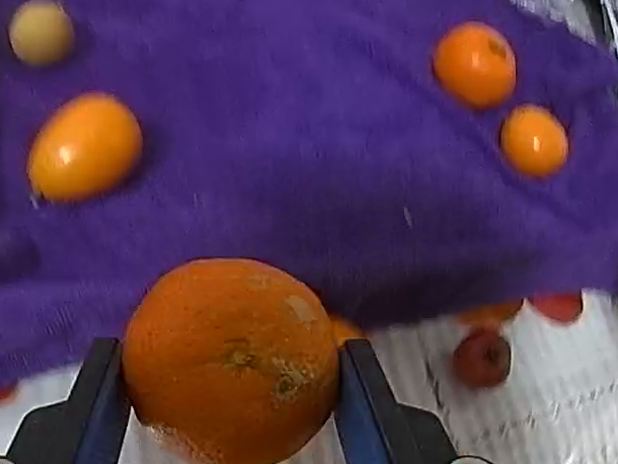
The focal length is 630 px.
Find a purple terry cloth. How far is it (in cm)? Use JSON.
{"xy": [265, 45], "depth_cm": 29.0}
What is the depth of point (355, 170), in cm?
25.9
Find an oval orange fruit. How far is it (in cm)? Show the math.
Pixel: (231, 365)
Edges: (123, 365), (337, 365)
Apparent size = 337 - 123 = 214 px
Actual size ~ 3.7 cm
Depth = focal length * actual size / apparent size = 630 * 3.7 / 214 = 10.9 cm
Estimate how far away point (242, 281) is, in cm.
11.1
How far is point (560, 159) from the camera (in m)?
0.269
